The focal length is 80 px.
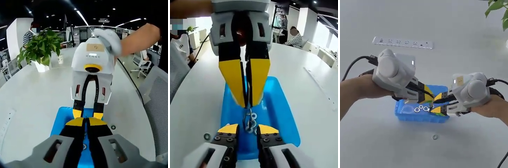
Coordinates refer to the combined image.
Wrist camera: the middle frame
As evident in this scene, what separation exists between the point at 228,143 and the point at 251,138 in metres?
0.093

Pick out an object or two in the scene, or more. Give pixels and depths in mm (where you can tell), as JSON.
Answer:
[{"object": "loose washer", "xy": [207, 136], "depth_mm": 123}, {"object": "washers", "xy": [253, 124]}, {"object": "container", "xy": [280, 110], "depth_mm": 168}]

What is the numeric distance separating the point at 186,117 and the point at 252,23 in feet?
0.754

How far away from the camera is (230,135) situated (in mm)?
73

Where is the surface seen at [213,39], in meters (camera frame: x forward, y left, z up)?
(0.074, 0.044, 0.050)

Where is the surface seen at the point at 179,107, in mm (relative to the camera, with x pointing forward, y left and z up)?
(150, 200, -62)

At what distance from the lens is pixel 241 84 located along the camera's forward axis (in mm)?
75

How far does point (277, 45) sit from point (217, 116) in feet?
2.352

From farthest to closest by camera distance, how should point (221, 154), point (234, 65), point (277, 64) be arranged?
point (277, 64), point (234, 65), point (221, 154)

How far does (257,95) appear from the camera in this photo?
0.079 meters

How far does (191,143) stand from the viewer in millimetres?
98

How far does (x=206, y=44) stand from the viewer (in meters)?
2.914

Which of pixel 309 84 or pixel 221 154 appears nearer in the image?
pixel 221 154

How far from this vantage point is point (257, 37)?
83mm

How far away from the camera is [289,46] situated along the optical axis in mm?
752

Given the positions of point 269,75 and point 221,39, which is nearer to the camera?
point 221,39

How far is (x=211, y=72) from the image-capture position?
0.273 metres

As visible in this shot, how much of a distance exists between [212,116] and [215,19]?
18.4cm
